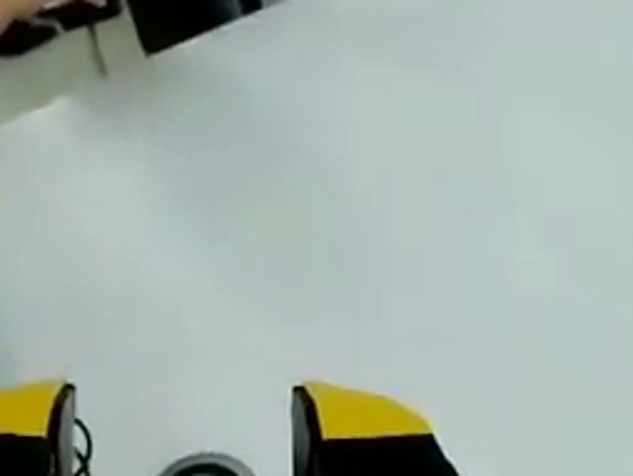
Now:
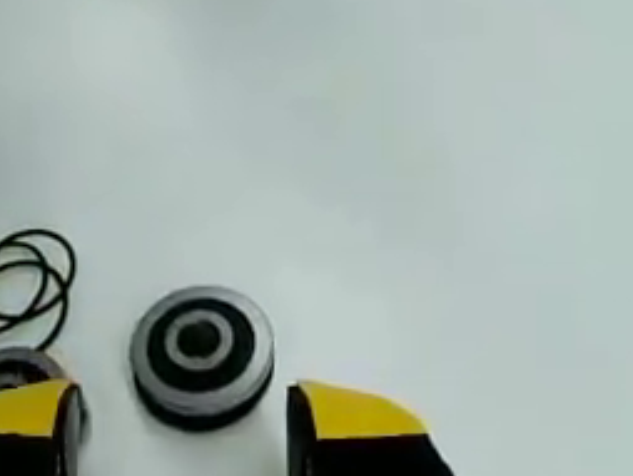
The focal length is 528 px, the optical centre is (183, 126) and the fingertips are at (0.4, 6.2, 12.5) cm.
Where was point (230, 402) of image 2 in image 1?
out of view
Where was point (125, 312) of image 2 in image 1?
out of view
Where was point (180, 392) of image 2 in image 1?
out of view
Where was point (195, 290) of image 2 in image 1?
[194, 457]
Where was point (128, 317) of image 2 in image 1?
out of view
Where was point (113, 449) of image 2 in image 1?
out of view
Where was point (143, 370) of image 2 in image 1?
out of view
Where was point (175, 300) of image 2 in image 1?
[178, 467]
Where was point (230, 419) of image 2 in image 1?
out of view
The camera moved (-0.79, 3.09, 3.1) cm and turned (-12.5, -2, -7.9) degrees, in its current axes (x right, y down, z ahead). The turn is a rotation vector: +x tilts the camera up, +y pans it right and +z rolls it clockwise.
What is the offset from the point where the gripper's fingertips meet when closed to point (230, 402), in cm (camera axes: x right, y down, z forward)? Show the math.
In image 1: out of view, so can't triangulate
Depth ≈ 12.8 cm
Right of the camera ≈ 1.3 cm
Down from the camera ≈ 7.4 cm
From the fingertips = (right, down, depth) − fingertips = (1.3, 7.4, 12.8) − (0.4, 6.2, 12.5) = (0.9, 1.2, 0.3) cm
Between the fingers? maybe
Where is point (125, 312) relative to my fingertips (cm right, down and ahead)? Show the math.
In image 1: out of view, so can't triangulate
Depth ≈ 17.4 cm
Right of the camera ≈ -2.0 cm
Down from the camera ≈ 6.5 cm
From the fingertips = (right, down, depth) − fingertips = (-2.0, 6.5, 17.4) − (0.4, 6.2, 12.5) = (-2.4, 0.3, 4.9) cm
Between the fingers? no
